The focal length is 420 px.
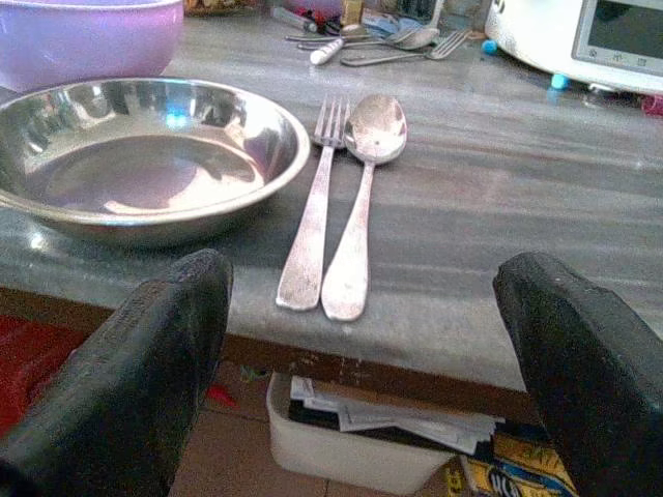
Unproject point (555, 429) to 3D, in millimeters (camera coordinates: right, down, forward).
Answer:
(42, 35, 78)

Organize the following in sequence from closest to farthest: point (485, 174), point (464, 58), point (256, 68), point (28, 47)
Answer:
point (28, 47), point (485, 174), point (256, 68), point (464, 58)

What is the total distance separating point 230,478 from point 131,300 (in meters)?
0.830

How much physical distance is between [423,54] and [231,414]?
75.2cm

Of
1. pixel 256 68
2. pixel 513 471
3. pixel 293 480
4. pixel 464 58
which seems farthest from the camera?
pixel 293 480

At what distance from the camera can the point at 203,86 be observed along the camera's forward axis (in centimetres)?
24.1

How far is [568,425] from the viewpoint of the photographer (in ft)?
0.241

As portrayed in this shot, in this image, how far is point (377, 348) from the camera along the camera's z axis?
0.519 ft

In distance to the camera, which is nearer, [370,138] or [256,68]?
[370,138]

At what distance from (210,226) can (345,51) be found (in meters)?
0.369

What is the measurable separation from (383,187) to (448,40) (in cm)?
42.6

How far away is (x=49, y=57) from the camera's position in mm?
217

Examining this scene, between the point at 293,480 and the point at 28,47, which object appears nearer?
the point at 28,47

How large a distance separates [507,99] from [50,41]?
375mm

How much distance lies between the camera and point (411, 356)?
15.8 cm

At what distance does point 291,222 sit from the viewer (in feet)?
0.655

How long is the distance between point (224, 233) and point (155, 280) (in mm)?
109

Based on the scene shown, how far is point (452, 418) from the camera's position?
634mm

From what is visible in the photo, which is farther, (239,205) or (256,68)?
(256,68)

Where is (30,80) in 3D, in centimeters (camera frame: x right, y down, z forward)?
(-16.3, -8.9, 22.7)

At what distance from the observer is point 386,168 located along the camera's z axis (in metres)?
0.254

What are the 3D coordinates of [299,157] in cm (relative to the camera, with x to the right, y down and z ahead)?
(-1.3, -3.7, 18.3)

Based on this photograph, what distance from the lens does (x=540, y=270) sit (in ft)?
0.285
